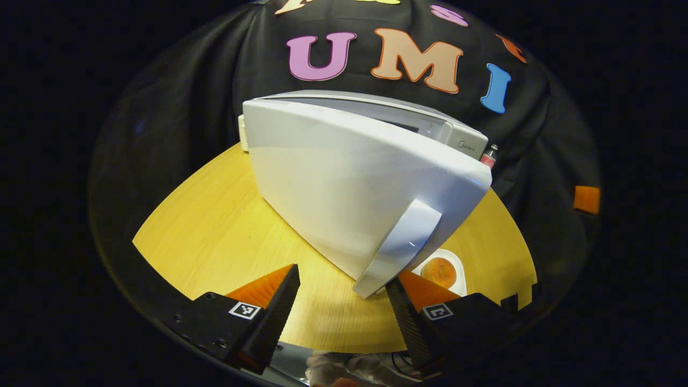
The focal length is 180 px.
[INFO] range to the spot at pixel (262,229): 30 cm
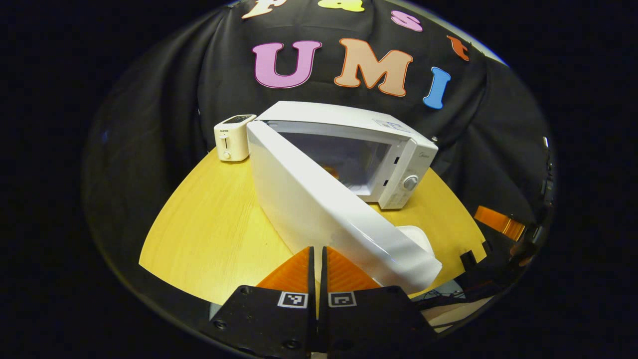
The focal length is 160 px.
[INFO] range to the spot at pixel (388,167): 36 cm
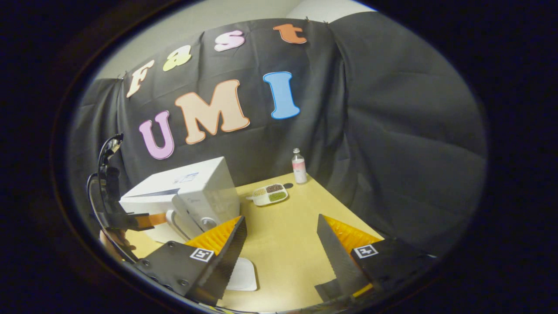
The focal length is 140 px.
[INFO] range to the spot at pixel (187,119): 58 cm
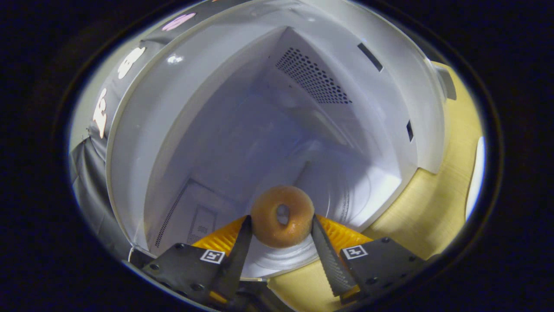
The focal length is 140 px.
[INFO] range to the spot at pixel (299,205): 12 cm
